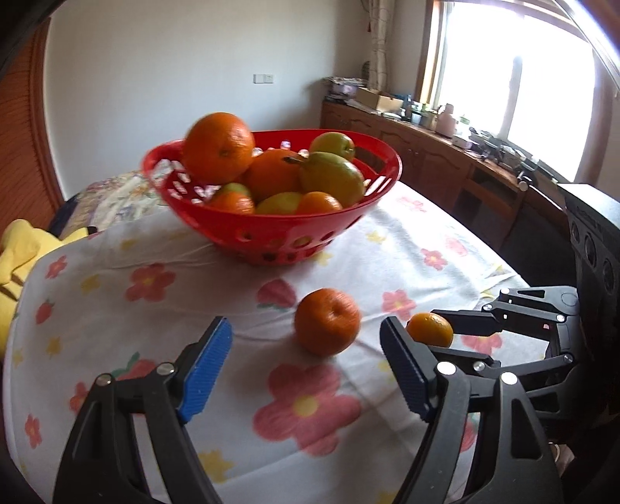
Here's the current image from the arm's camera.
The front-to-back separation from the flowered tablecloth at 154,330 back to point 375,136 is 135 centimeters.
From the camera's viewpoint, the closer of point 467,325 and point 207,265 is point 467,325.
The camera is separated from the bigger orange at 328,321 by 14 centimeters.
The camera sees point 260,69 at a depth of 147 centimeters.
Of the two, point 118,356 and point 338,83, the farther is point 338,83.
distance from point 118,356 to the bigger orange at 328,321 is roughly 17 centimeters
The estimated distance from the flowered tablecloth at 154,330 to point 207,265 is 8 centimeters.
